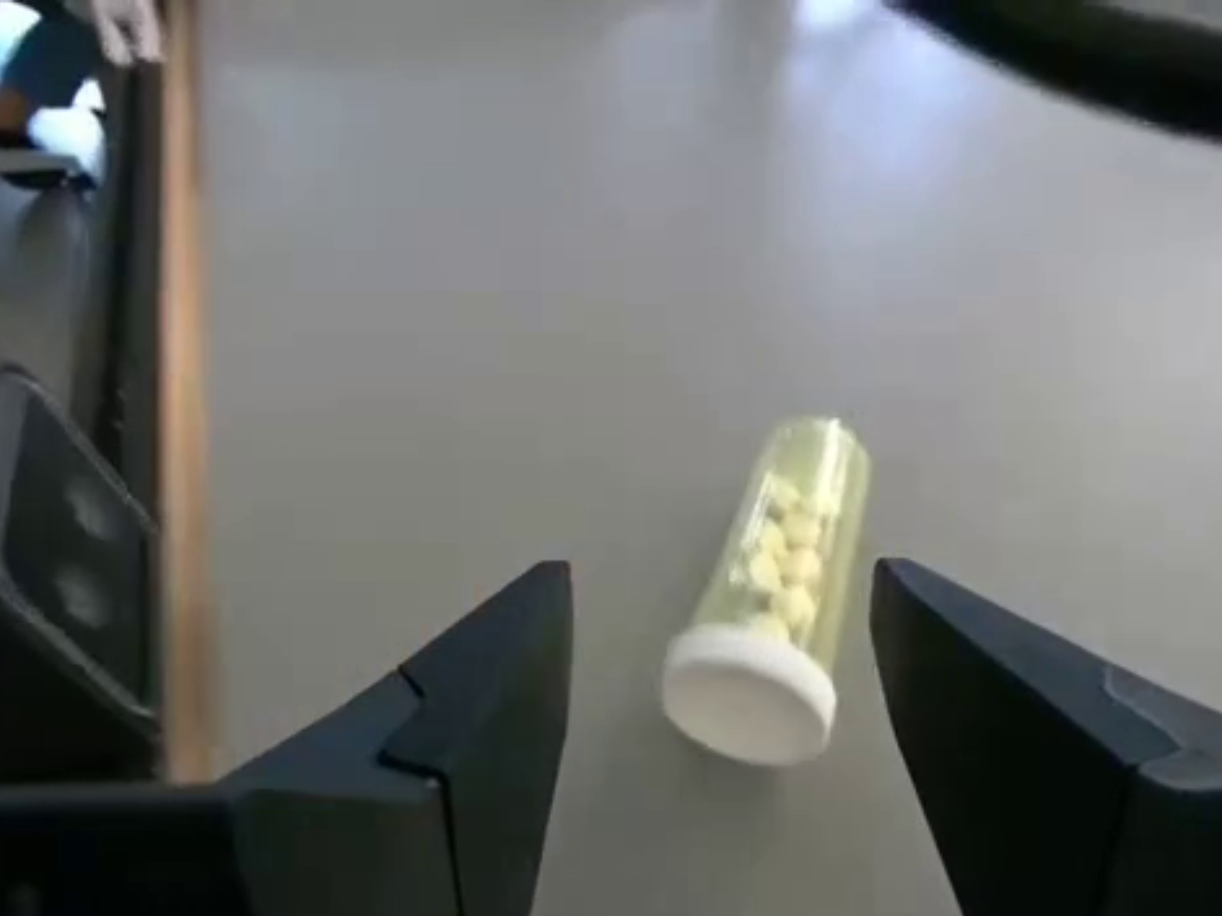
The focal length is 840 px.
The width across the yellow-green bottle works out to 0.9 inches.
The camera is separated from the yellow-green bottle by 5.3 inches.
